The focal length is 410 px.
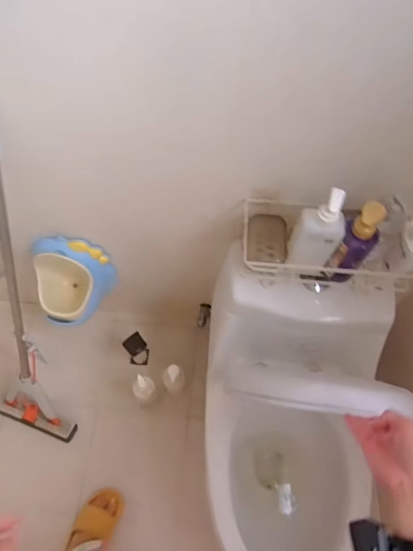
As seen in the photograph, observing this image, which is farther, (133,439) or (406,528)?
(133,439)

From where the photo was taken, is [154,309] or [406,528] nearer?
[406,528]

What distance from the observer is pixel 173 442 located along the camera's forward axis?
1312 millimetres

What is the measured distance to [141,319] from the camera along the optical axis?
53.71 inches

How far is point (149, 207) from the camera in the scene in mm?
1180

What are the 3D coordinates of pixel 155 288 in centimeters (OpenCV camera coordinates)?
(-16.7, 4.0, 133.6)

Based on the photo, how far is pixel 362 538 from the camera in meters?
0.435

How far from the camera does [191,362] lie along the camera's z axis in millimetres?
1355

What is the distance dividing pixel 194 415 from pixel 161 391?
0.421 ft

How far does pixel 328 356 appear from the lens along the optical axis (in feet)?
3.214

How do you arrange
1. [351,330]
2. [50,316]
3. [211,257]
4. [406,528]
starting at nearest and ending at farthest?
[406,528] → [351,330] → [50,316] → [211,257]

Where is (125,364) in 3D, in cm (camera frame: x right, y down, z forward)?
(-26.7, 28.9, 135.8)

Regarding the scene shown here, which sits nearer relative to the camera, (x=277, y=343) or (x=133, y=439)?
(x=277, y=343)

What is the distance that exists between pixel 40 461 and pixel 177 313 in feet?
1.900

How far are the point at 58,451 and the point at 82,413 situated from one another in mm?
120

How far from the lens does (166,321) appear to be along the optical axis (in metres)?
1.361

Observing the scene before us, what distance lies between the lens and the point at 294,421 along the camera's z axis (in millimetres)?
1155

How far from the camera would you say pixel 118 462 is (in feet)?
4.187

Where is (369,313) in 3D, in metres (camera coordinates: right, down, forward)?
(0.348, 0.079, 0.894)

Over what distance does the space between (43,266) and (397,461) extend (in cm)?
90.3

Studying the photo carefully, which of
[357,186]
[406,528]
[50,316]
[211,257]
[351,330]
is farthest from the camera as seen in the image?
[211,257]

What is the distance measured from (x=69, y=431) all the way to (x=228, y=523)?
1.900ft

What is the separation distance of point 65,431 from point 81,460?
0.100 metres
